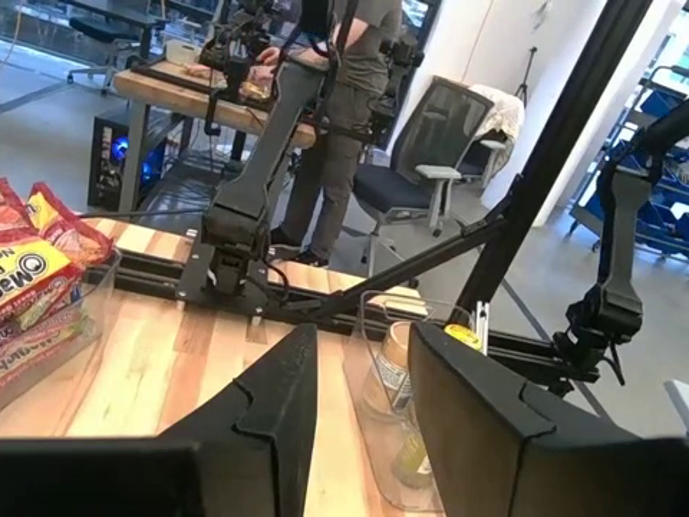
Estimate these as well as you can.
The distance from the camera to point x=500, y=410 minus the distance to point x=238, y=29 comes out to -162 cm.
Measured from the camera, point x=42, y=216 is 47 cm away.
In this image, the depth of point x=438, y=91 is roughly 284 cm.
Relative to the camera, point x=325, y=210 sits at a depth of 242 cm.
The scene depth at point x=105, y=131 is 233 cm.
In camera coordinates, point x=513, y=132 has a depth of 338 cm.
